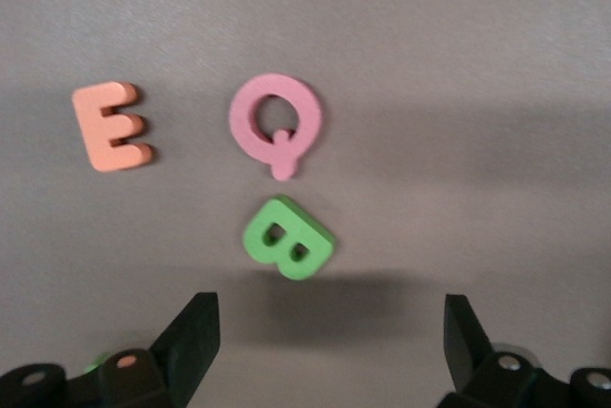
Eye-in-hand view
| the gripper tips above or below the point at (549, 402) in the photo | above |
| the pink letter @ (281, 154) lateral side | left |
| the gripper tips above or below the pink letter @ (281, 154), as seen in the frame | below |
